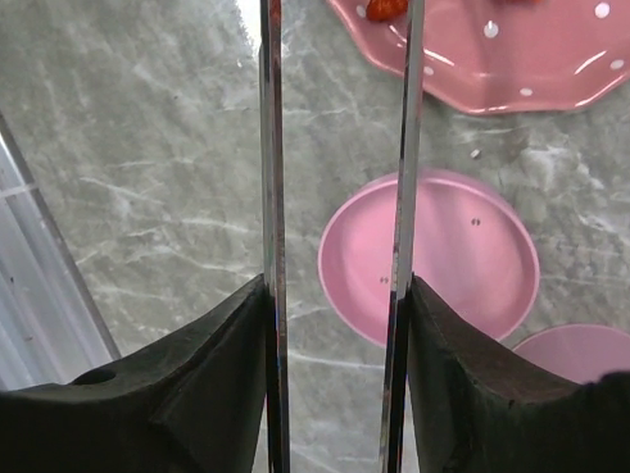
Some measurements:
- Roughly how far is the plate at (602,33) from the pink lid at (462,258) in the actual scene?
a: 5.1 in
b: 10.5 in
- a
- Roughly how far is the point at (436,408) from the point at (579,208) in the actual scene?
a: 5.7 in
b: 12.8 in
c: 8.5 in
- c
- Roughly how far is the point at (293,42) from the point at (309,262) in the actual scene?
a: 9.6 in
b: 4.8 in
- b
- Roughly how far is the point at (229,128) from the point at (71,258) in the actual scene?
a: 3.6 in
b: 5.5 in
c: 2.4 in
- b
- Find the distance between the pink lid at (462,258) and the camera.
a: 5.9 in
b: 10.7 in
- b
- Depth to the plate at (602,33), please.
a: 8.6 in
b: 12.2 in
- a
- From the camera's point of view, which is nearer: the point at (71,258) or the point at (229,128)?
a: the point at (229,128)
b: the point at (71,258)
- a
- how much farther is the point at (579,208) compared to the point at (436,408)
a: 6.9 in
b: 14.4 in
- a
